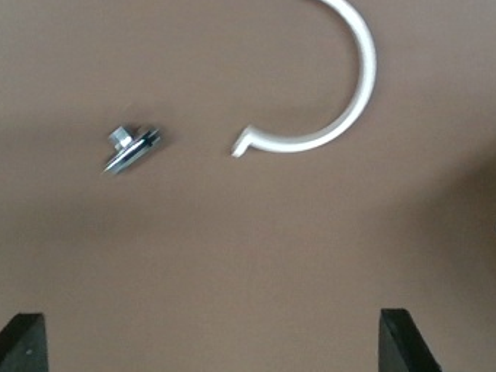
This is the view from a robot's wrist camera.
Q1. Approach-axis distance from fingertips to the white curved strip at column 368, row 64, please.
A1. 38.1cm ahead.

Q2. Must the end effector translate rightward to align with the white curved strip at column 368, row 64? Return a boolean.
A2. True

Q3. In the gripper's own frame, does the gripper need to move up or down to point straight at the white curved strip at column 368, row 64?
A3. Shift up.

